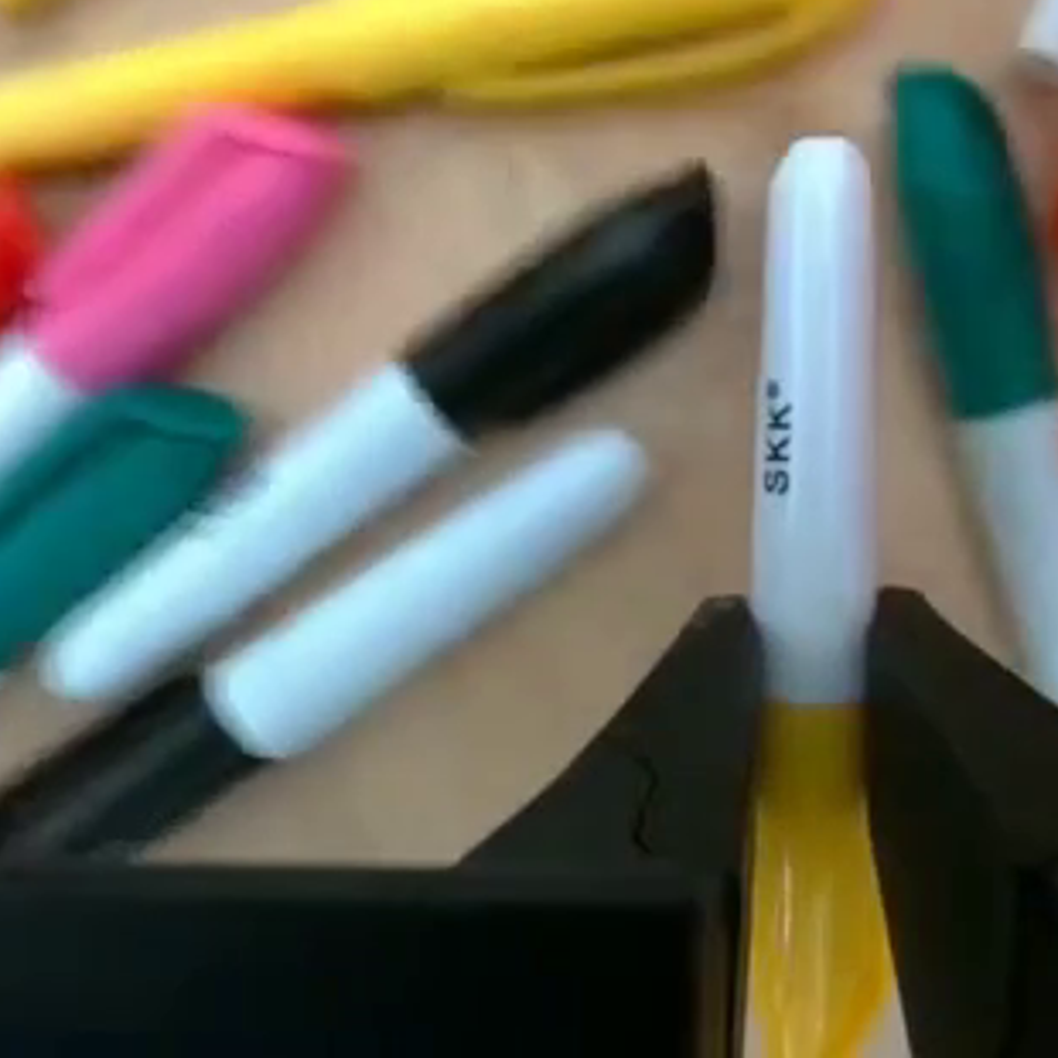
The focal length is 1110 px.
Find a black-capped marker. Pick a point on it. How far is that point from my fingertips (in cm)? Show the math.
Where the fingertips would meet: at (791, 633), depth ≈ 10.9 cm
Black-capped marker: at (598, 295), depth ≈ 11.6 cm
Forward = object depth − fingertip depth = 11.6 − 10.9 = 0.7 cm
Right of the fingertips ≈ -1.9 cm
Down from the fingertips ≈ -3.4 cm
Straight-line distance = √(forward² + right² + down²) = √(0.7² + (-1.9)² + (-3.4)²) = 4.0 cm
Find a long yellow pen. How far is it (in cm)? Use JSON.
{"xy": [660, 5], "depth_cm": 11.7}
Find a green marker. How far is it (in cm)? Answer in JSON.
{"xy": [964, 203], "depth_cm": 11.8}
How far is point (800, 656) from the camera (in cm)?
9.7
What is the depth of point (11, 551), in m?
0.116
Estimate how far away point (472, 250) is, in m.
0.127
